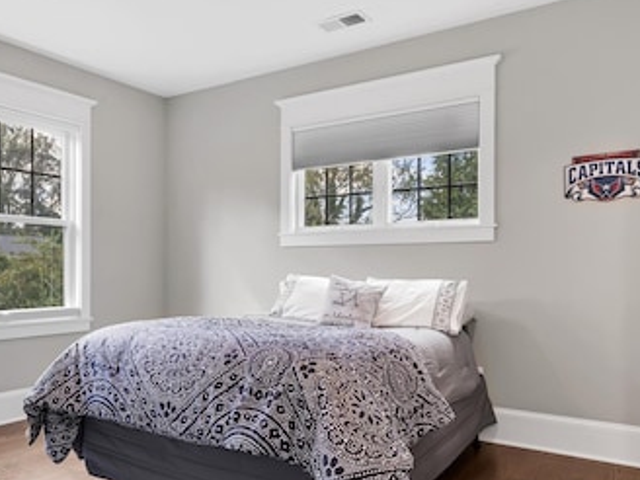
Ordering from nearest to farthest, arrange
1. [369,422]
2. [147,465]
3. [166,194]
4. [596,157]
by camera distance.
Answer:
[369,422]
[147,465]
[596,157]
[166,194]

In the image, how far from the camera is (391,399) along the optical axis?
2.27m

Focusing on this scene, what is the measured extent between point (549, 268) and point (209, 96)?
10.2 ft

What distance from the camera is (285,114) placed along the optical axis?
15.2ft

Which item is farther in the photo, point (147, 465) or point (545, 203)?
point (545, 203)

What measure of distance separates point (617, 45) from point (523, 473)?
2458 mm

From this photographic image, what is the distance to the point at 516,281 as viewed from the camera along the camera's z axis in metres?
3.72

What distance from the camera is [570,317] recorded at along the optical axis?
11.6ft

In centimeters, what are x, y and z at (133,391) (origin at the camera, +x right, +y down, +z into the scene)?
(-83, 68, 243)

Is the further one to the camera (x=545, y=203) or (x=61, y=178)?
(x=61, y=178)

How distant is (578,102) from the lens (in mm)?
3623

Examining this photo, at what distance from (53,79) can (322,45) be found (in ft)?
6.75

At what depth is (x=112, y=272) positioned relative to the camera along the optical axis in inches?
184

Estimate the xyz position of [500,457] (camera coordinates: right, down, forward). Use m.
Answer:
(1.04, 1.29, 3.42)

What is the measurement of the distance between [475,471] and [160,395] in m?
1.83

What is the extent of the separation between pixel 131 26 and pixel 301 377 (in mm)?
2819

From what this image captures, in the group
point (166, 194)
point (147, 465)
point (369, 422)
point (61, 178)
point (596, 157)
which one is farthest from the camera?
point (166, 194)

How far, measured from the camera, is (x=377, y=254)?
164 inches

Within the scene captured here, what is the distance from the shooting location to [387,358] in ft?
7.96

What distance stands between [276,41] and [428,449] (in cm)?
293

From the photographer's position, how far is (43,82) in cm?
419

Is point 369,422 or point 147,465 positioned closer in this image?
point 369,422

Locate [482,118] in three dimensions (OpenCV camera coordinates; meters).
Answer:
(1.02, -0.77, 3.87)
